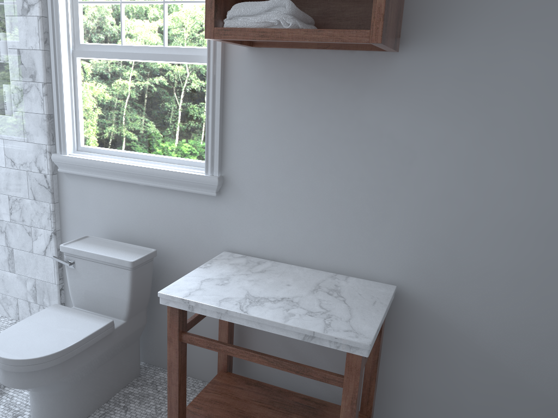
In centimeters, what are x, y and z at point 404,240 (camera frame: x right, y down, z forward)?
(52, 13, 201)

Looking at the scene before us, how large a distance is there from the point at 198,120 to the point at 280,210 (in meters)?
12.3

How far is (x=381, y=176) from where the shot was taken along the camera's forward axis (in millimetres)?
1988

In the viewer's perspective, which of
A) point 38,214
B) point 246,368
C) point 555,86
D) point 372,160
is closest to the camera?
point 555,86

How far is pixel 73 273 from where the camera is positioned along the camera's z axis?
2.41 metres

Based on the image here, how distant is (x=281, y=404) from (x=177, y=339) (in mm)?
614

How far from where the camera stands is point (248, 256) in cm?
229

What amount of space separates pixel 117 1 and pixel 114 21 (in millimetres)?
12764

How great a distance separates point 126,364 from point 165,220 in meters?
0.77

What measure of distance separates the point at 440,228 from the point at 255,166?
841mm

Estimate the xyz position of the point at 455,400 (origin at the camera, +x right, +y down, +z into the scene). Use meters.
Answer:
(0.76, 0.82, 2.08)

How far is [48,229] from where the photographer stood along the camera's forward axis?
4.97 m

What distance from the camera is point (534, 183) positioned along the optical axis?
5.84 feet

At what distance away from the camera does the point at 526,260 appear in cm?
185

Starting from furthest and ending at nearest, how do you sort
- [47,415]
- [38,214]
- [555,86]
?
[38,214]
[47,415]
[555,86]

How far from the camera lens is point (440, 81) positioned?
183cm

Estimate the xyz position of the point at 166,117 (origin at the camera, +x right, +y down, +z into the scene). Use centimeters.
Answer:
(-325, -265, 1397)

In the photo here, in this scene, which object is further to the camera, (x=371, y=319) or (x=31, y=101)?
(x=31, y=101)

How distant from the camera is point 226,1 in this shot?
180cm

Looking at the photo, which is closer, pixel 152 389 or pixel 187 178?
pixel 187 178

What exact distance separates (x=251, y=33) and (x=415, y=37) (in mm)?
627

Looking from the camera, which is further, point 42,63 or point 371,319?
point 42,63

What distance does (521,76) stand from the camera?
1721mm
